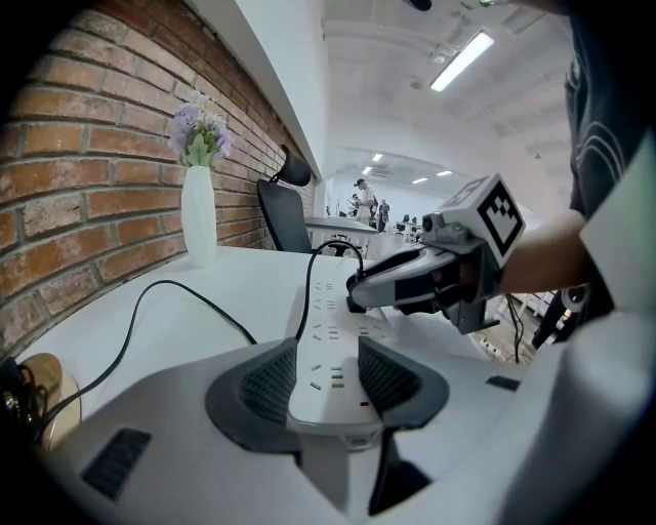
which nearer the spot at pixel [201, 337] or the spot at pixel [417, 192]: spot at pixel [201, 337]
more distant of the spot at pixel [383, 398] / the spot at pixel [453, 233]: spot at pixel [453, 233]
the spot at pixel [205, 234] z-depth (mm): 272
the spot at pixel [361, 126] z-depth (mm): 2275
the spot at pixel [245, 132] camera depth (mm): 502
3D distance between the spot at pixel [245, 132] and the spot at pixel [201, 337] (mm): 770
